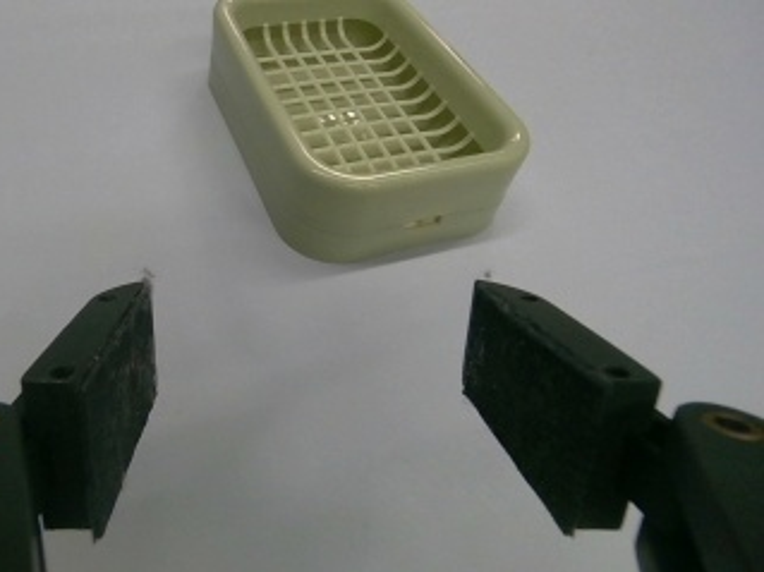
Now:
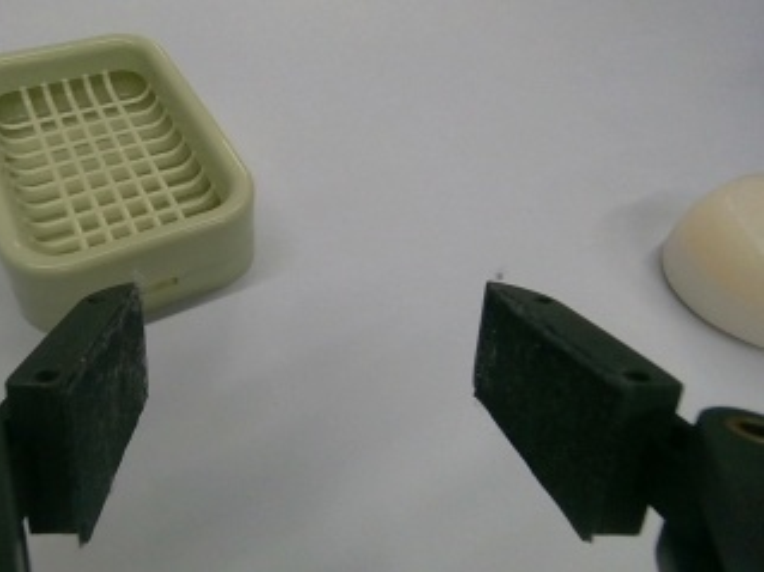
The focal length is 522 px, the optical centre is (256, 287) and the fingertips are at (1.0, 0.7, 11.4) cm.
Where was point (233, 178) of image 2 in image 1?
[505, 124]
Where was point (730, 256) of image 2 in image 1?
out of view
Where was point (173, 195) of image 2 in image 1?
[426, 139]
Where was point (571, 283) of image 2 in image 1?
out of view
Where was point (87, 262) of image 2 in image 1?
[381, 183]
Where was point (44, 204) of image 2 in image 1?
[304, 132]
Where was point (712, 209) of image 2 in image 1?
out of view
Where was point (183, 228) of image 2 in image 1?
[460, 166]
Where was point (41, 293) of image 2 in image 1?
[322, 211]
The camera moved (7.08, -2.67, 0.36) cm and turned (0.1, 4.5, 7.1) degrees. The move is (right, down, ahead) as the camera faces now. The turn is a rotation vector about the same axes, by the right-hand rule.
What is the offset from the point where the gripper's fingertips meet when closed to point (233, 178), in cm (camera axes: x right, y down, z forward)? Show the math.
Same point in image 1: (505, 124)
Lens distortion: small
Without the rotation = (505, 124) rotated by (-0.1, -4.5, -7.1) degrees = (435, 104)
Disparity in x = 435 - 233 = 202 px
Pixels from centre = 435 - 256 = 179 px
Depth = (focal length * move right - pixels from centre * move ahead) / disparity = (522 * 7.08 - 179 * 0.36) / 202 = (3695.76 - 64.44) / 202 = 3631.32 / 202 = 18.0 cm
Right of the camera = (x - centre x) * depth / focal length = (233 - 256) * 18.0 / 522 = -0.8 cm
Down from the camera = (y - centre y) * depth / focal length = (178 - 287) * 18.0 / 522 = -3.8 cm
From the fingertips = (right, down, depth) - fingertips = (-0.8, -3.8, 18.0) - (1.0, 0.7, 11.4) = (-1.8, -4.5, 6.6) cm
Between the fingers? no
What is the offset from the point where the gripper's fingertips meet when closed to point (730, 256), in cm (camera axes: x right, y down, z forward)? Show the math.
Same point in image 1: out of view, so can't triangulate
Depth ≈ 17.9 cm
Right of the camera ≈ 16.5 cm
Down from the camera ≈ -1.1 cm
From the fingertips = (right, down, depth) - fingertips = (16.5, -1.1, 17.9) - (1.0, 0.7, 11.4) = (15.5, -1.8, 6.5) cm
Between the fingers? no
